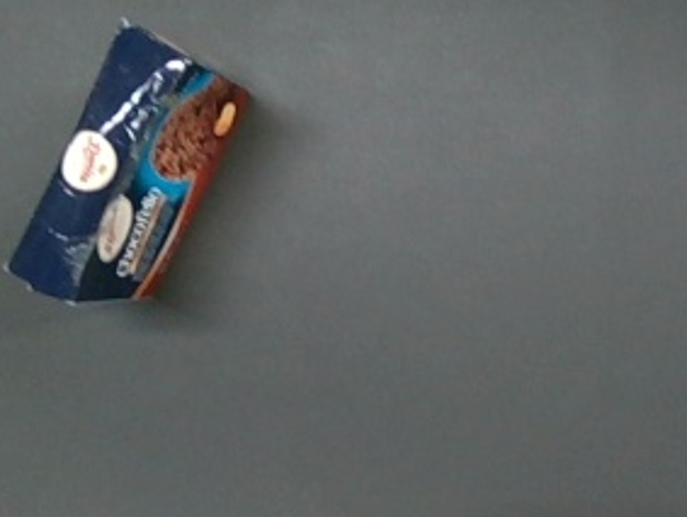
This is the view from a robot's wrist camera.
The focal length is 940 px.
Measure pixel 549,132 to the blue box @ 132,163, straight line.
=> about 26.2 centimeters
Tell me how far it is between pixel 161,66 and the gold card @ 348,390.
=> not in this picture
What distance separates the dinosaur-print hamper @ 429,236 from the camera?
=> not in view
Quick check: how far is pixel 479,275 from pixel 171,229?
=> about 20.4 centimeters
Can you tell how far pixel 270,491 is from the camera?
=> about 66.7 centimeters
